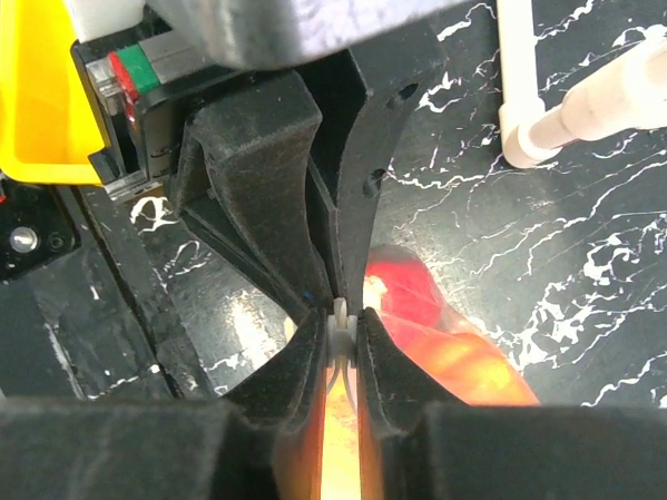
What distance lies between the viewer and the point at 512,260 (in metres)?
0.38

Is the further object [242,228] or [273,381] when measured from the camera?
[242,228]

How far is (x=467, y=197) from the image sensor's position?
0.38 m

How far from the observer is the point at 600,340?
380 millimetres

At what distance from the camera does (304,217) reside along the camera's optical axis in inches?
4.83

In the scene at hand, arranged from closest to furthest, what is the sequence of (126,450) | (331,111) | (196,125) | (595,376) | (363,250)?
1. (126,450)
2. (196,125)
3. (331,111)
4. (363,250)
5. (595,376)

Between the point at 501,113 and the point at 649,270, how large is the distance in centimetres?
17.6

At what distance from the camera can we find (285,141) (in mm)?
89

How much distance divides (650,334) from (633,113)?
0.24m

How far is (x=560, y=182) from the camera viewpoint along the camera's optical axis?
383mm

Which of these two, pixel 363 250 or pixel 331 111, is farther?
pixel 363 250

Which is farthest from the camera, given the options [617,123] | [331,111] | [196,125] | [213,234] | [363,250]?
[617,123]

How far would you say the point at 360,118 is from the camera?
100 millimetres

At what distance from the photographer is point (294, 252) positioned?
130mm

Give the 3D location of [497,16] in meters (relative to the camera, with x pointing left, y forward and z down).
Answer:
(-0.132, 0.385, -0.189)

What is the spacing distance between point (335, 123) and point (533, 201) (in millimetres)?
321

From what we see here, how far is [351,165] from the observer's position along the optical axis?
0.12 m

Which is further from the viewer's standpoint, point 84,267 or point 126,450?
point 84,267

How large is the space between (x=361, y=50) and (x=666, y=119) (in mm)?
209

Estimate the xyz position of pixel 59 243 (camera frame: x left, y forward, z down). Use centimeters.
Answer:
(21.5, 38.4, -0.5)

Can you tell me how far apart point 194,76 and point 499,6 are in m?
0.36

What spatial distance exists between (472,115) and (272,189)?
0.32 metres

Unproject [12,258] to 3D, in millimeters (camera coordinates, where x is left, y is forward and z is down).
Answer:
(252, 384, 7)
